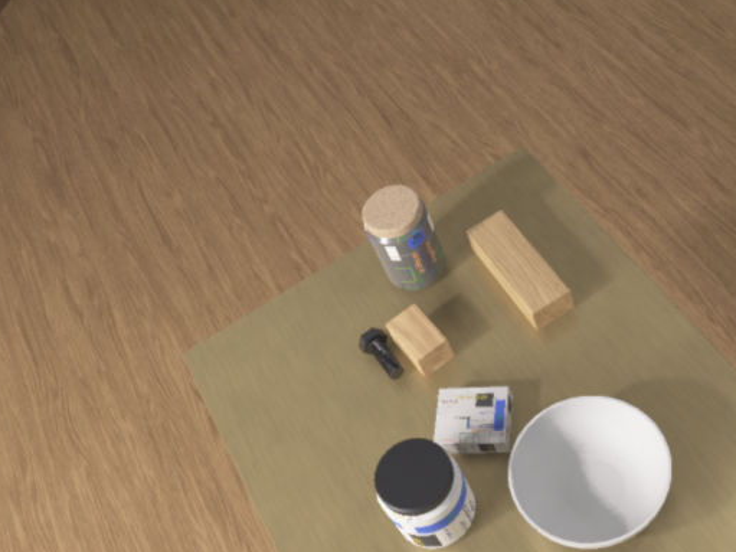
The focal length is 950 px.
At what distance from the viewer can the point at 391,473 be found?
0.948 meters

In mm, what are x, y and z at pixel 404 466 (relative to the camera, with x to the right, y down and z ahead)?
(36, 191, 948)

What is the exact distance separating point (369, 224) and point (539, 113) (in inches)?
56.83

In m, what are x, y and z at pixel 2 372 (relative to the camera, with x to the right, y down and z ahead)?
(-0.924, 0.247, 2.493)

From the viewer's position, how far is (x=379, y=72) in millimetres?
2724

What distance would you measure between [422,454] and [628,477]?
21.9 cm

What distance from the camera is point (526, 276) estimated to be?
1.114 m

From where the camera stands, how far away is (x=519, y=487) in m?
0.962

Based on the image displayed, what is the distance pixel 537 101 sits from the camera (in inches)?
97.43

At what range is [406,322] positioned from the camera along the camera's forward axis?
1.127m

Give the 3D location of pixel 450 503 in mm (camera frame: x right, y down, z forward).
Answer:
(81, 225, 930)

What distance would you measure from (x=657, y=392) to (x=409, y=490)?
0.301m

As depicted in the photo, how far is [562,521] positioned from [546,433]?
9.4 cm

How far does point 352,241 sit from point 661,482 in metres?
1.531

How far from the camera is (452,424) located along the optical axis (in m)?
1.043

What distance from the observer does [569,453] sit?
1.000 m

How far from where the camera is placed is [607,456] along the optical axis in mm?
987
